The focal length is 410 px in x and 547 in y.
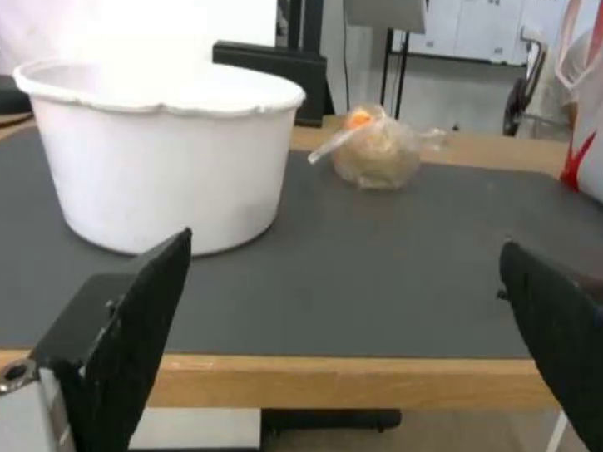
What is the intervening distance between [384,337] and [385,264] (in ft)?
0.275

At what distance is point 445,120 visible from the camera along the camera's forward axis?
323.1 cm

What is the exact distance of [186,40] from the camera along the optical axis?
807 mm

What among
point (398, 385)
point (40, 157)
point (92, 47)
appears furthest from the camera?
point (92, 47)

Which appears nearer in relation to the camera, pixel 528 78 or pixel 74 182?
pixel 74 182

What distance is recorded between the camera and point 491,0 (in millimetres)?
2867

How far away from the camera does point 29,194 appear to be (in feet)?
1.256

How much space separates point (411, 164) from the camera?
18.09 inches

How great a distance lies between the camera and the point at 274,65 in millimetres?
708

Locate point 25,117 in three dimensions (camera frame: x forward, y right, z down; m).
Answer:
(0.603, -0.402, -0.119)

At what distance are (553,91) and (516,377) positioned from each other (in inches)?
92.48

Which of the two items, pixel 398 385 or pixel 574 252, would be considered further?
pixel 574 252

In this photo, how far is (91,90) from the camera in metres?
0.399

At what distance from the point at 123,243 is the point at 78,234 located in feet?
0.186

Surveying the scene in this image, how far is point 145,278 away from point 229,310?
0.566 feet

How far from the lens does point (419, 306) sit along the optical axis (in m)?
0.289

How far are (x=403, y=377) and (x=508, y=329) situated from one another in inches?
3.60

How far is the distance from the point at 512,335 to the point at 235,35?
0.693m

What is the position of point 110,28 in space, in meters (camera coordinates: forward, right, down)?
(0.791, -0.364, -0.282)

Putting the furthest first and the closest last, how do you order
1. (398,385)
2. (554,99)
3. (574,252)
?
(554,99), (574,252), (398,385)

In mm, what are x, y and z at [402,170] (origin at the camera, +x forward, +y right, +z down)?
(462, 116, -48)

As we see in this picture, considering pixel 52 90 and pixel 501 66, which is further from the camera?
pixel 501 66

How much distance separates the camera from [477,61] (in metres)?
2.973
